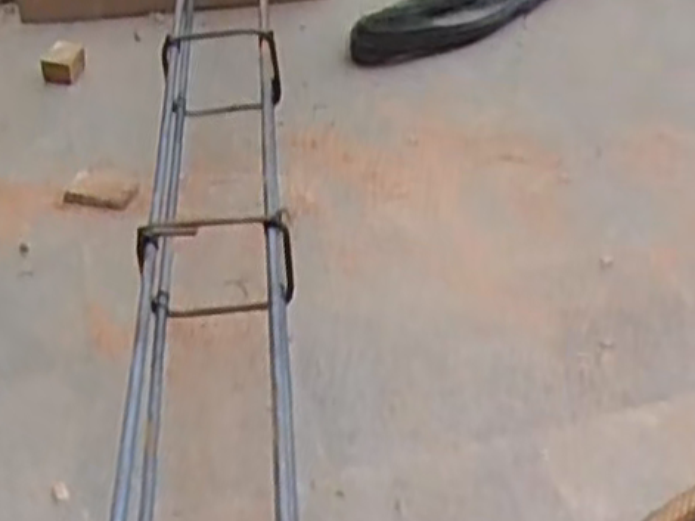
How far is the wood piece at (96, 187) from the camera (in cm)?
91.7
